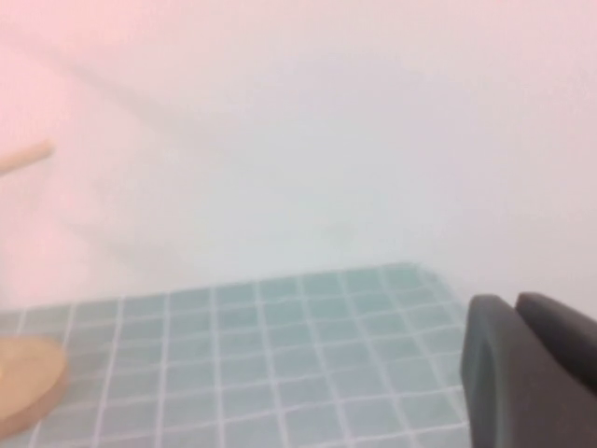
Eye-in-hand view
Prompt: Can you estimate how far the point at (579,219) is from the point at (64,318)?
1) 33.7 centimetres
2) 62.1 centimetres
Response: 2) 62.1 centimetres

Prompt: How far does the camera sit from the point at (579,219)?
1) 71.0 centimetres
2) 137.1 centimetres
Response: 1) 71.0 centimetres

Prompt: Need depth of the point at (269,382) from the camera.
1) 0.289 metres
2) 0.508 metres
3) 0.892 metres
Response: 2) 0.508 metres

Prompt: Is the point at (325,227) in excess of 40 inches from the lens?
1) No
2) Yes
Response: 1) No

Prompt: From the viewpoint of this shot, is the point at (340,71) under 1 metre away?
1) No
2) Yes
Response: 2) Yes

